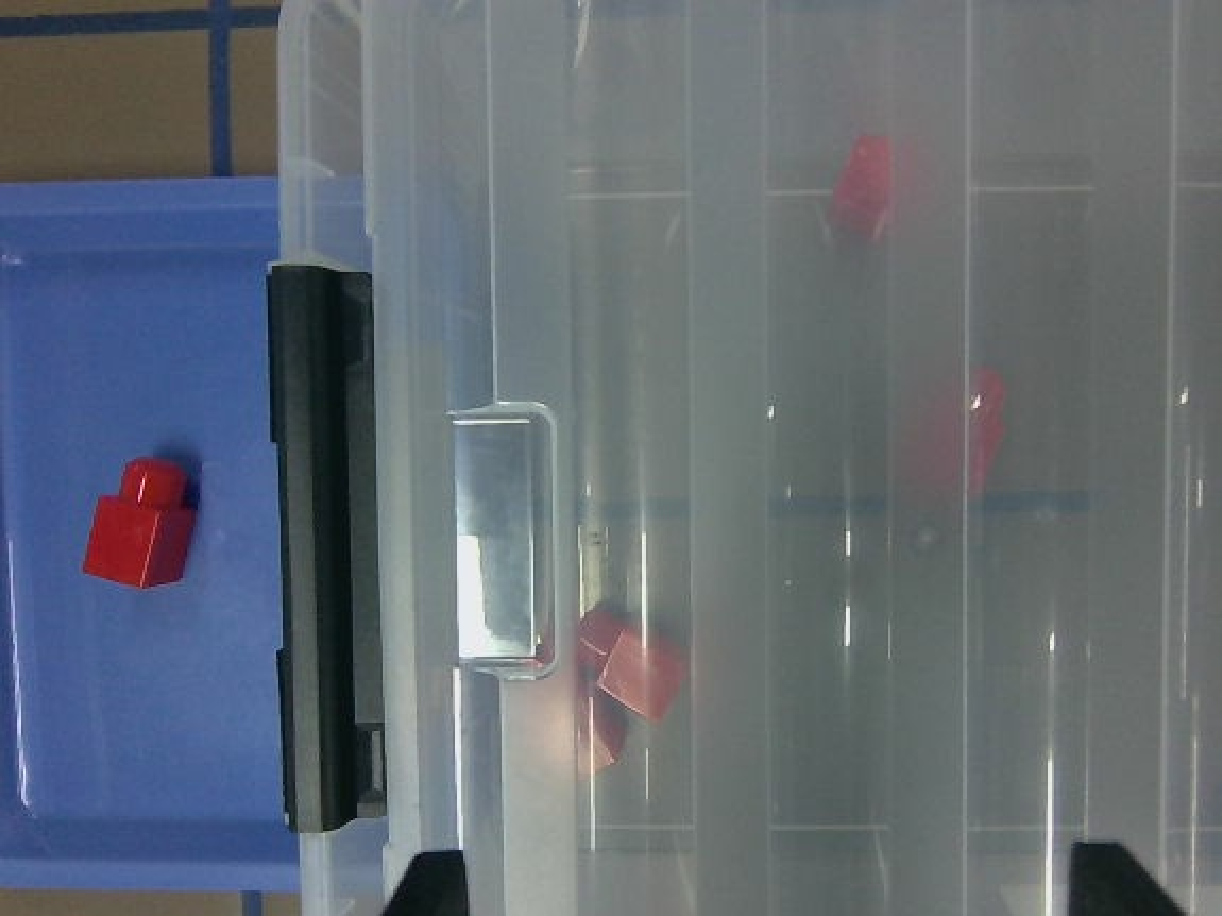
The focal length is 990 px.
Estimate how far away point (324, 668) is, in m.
0.300
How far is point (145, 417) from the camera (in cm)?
47.3
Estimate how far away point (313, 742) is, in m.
0.300
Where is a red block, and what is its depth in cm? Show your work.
Location: (143, 526)
Edges: (129, 585), (156, 460)
Apparent size = √((156 - 129)² + (585 - 460)²) = 128 px
True size ≈ 5.9 cm
Distance from the camera = focal length · true size / apparent size = 990 · 5.9 / 128 = 45.6 cm
